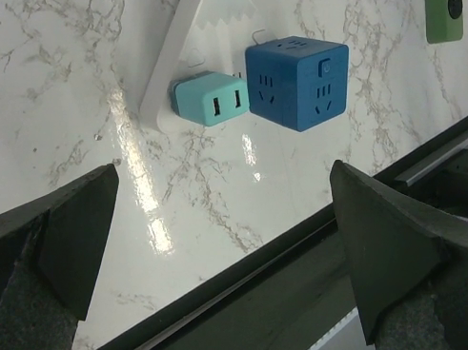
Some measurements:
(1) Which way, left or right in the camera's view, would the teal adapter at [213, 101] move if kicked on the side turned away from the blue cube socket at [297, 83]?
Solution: right
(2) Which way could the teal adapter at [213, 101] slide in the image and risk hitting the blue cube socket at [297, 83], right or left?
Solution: right
